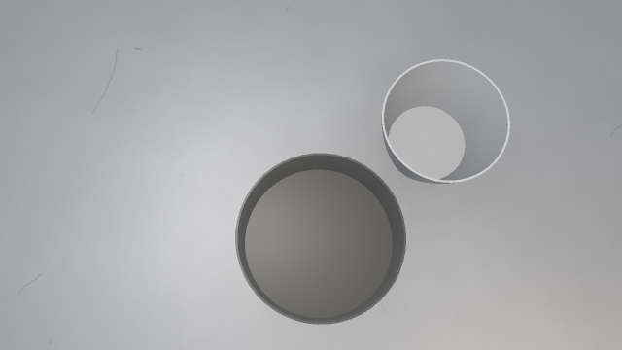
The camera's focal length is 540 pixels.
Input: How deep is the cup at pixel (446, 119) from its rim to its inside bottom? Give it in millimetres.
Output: 41
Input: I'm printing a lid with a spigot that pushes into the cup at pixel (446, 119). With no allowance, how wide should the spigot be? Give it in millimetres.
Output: 60
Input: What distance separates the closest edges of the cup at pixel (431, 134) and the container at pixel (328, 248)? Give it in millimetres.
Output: 11
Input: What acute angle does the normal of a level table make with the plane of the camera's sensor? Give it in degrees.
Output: 78
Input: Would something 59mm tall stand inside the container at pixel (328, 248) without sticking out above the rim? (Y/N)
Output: N.
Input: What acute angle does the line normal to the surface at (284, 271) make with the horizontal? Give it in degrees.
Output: 90
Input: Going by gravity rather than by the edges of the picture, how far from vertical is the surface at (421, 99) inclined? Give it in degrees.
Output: 14
